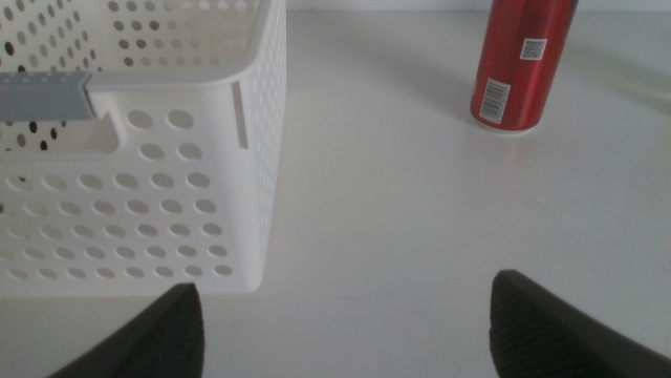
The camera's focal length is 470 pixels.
- Moving at the same steady speed straight from the camera, which could the gripper reach first, the dustbin near x=137, y=147 or the red can near x=520, y=63? Format: JSON
- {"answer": "the dustbin"}
- If the photo is revealed on screen with a downward wipe, which of the red can near x=520, y=63 or the dustbin near x=137, y=147 shows up first? Format: JSON
- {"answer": "the red can"}
- Drawing a vertical divider line midway between the dustbin near x=137, y=147 and the red can near x=520, y=63, which side of it is the dustbin near x=137, y=147 on, left or right? Format: JSON
- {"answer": "left"}
- Suppose the picture is reflected across a vertical line. Would the red can near x=520, y=63 then sit to the left or right of the dustbin near x=137, y=147? Format: JSON
- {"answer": "left"}
